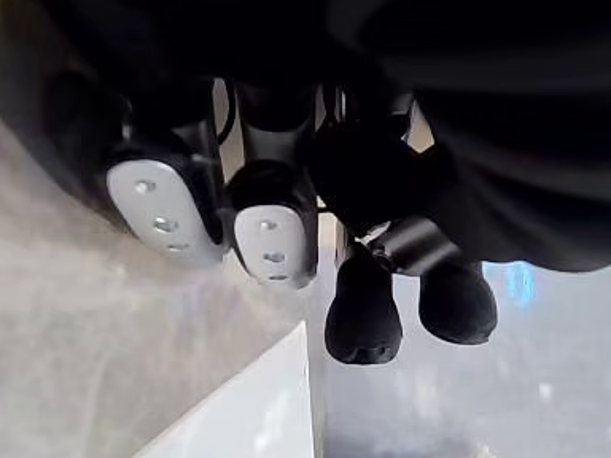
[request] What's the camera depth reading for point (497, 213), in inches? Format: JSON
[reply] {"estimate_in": 2.5}
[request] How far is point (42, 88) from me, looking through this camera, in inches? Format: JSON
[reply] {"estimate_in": 3.5}
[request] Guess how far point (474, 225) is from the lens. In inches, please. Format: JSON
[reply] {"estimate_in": 2.8}
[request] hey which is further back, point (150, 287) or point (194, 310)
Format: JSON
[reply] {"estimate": "point (194, 310)"}
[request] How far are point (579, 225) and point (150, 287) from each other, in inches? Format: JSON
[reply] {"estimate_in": 3.8}
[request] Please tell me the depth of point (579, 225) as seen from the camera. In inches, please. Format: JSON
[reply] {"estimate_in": 2.2}
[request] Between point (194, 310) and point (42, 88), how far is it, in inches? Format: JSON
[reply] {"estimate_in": 3.0}
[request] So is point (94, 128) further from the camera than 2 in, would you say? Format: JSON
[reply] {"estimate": true}
